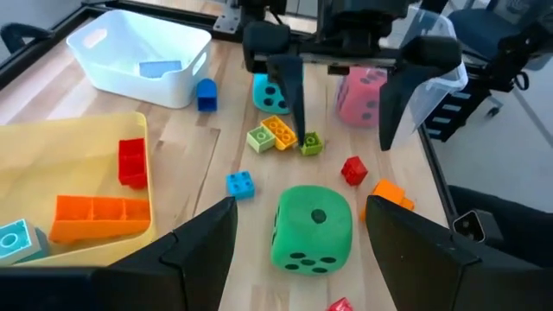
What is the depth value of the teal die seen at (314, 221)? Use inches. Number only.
11.6
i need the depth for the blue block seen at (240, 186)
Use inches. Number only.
15.0
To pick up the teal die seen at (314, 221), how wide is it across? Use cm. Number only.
8.2
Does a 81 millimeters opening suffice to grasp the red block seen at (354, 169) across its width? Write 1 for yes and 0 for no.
1
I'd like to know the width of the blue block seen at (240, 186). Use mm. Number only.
36
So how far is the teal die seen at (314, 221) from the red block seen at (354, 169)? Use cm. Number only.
14.7
